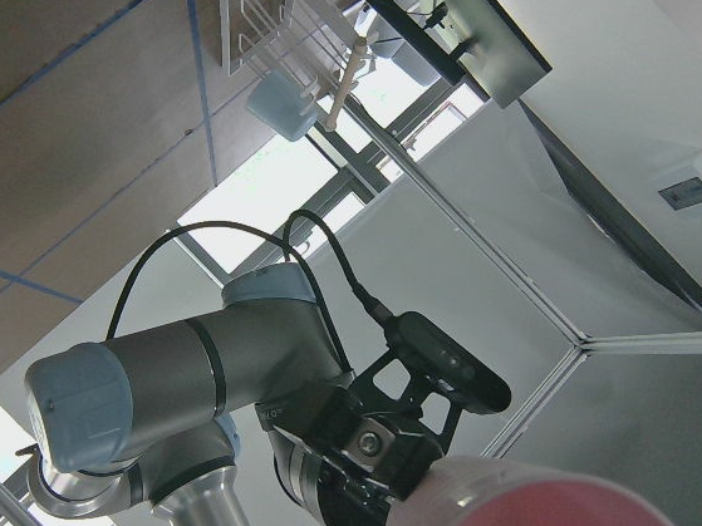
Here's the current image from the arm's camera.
The distance from the camera to the spot at [239, 32] comes out to 0.82 metres.
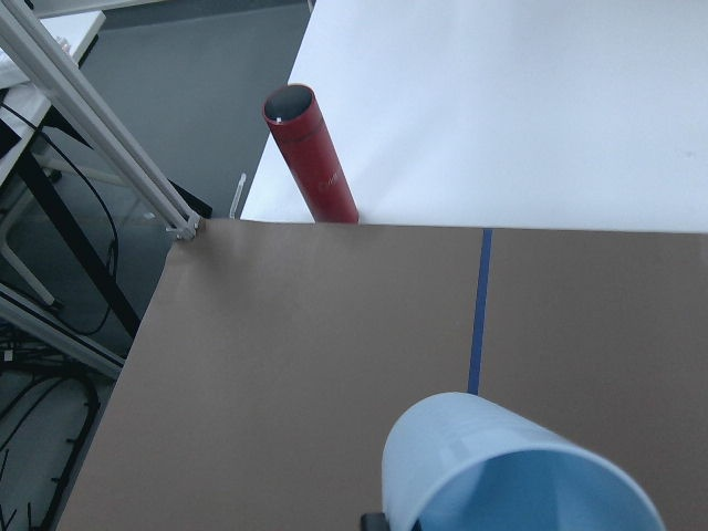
The distance from the camera to the spot at [59, 405] comes out to 1.46 metres.
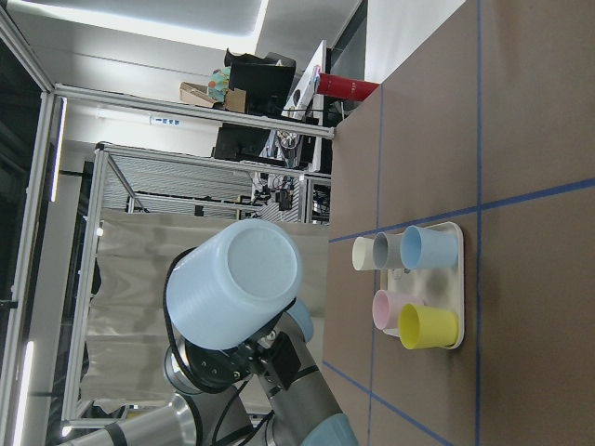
The distance from the camera to the spot at [161, 269] comes out to 1.90 metres.
